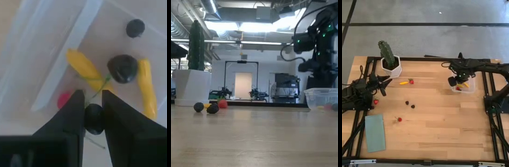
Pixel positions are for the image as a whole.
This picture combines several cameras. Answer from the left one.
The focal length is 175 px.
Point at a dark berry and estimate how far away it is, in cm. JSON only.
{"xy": [94, 118], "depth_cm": 9.5}
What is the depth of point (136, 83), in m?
0.166
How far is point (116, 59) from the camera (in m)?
0.146
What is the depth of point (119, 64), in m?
0.142
